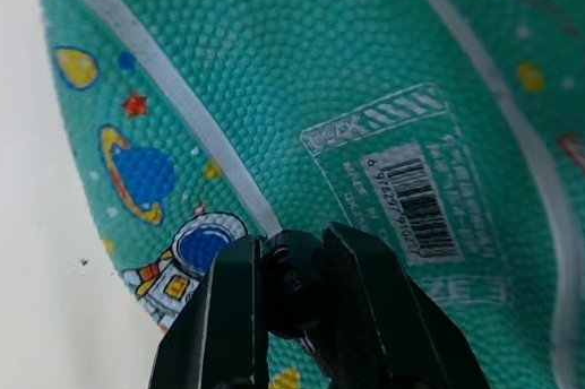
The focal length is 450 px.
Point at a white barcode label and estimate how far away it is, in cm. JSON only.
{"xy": [397, 171], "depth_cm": 8.7}
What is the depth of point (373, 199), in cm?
9.4
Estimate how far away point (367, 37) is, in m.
0.076
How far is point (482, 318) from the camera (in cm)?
9.3
